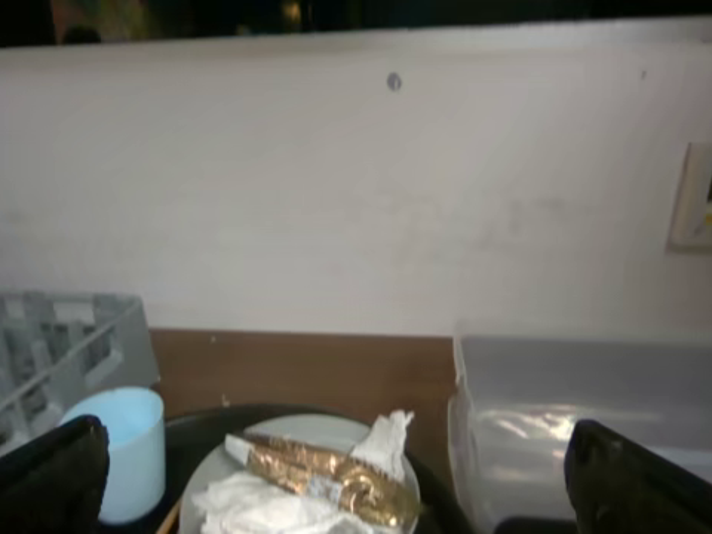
Which is nearer to the camera, would you say: pixel (680, 48) or pixel (71, 181)?
pixel (680, 48)

Which is nearer to the camera, would you say: pixel (518, 488) or pixel (187, 162)?
pixel (518, 488)

Compute the depth of pixel (304, 340) in camera coordinates. Answer in centimeters. Roughly is fine. Number only.
67

Straight-line distance, pixel (680, 48) to pixel (304, 340), in centimeters? Roughly is fine. Number only.
56

Pixel (610, 289) — depth, in centimeters? Roughly is fine. Number only.
63

Estimate the real-world distance between pixel (15, 113) and pixel (71, 181). Answer in centimeters. Roughly is fine. Number only.
11

